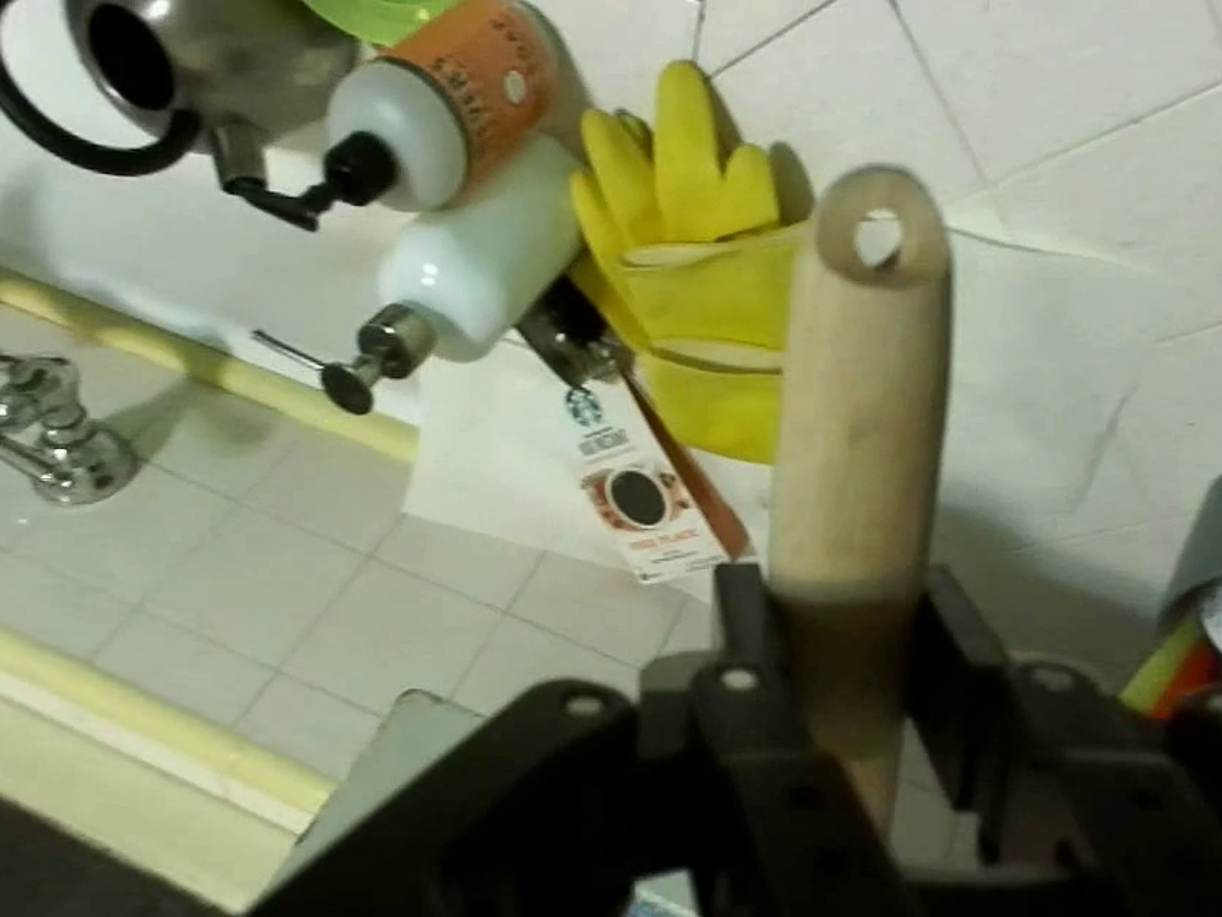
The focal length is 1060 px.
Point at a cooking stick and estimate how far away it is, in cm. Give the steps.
Location: (869, 309)
Opposite edges: (773, 487), (934, 504)
Span in pixels = √((934 − 773)² + (504 − 487)²) = 162 px
Physical span ≈ 2.2 cm
Depth = focal length × physical span ÷ span in pixels = 1060 × 2.2 ÷ 162 = 14.4 cm
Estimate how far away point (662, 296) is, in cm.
56.8
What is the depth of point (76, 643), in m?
0.681
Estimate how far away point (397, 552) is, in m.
0.763
